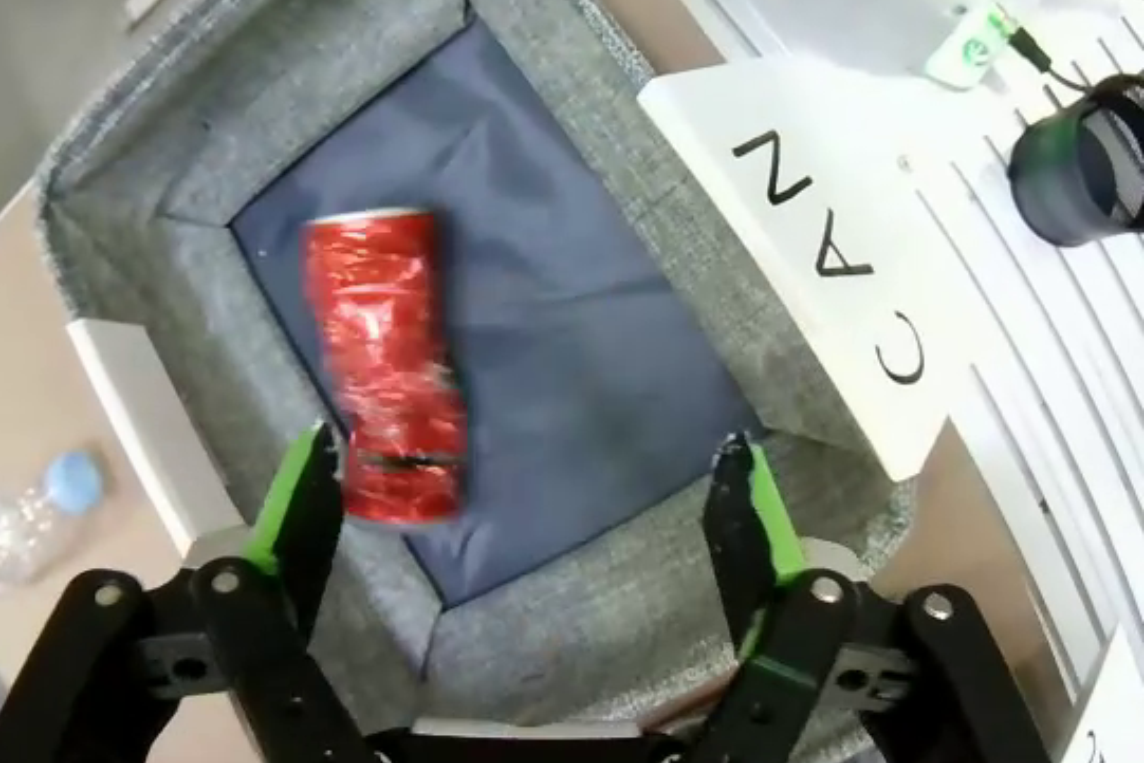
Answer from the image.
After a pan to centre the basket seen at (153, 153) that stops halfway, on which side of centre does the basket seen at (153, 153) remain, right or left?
left

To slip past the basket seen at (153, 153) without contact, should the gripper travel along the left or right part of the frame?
right

